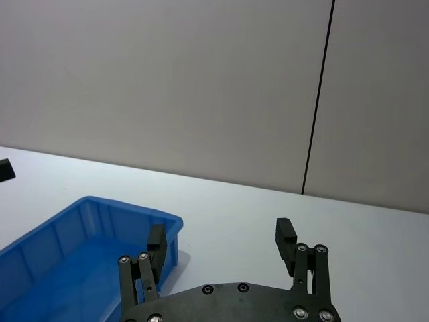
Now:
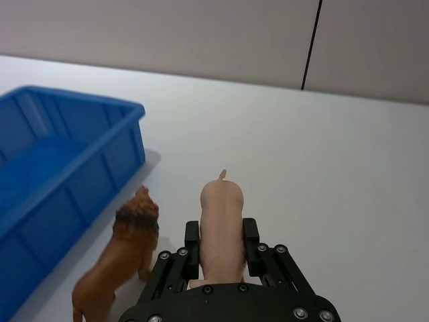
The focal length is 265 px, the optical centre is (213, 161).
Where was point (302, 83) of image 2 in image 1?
[302, 187]
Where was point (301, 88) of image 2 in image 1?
[302, 192]
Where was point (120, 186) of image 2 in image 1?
[160, 286]
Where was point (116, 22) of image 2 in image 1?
[151, 135]
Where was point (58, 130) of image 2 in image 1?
[105, 231]
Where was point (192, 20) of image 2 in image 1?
[212, 138]
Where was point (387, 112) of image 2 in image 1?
[376, 217]
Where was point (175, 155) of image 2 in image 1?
[202, 256]
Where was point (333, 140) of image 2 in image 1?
[332, 244]
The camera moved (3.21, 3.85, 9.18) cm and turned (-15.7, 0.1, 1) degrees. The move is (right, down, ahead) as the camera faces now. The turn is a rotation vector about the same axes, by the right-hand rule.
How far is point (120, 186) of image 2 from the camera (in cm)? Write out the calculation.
Match in image 1: (160, 286)
Lens distortion: small
With the camera's turn undone = (160, 286) rotated by (15.7, -0.1, -1) degrees = (165, 206)
Shift in x = 165 - 120 = 45 px
Pixels from centre = 165 - 213 = -48 px
Depth = (focal length × move right - pixels from centre × move ahead) / shift = (265 × 3.21 - (-48) × 9.18) / 45 = (850.65 - (-440.64)) / 45 = 1291.29 / 45 = 28.7 cm
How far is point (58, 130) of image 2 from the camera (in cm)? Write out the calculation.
Match in image 1: (105, 231)
Lens distortion: small
With the camera's turn undone = (105, 231) rotated by (15.7, -0.1, -1) degrees = (109, 159)
Shift in x = 109 - 58 = 51 px
Pixels from centre = 109 - 213 = -104 px
Depth = (focal length × move right - pixels from centre × move ahead) / shift = (265 × 3.21 - (-104) × 9.18) / 51 = (850.65 - (-954.72)) / 51 = 1805.37 / 51 = 35.4 cm
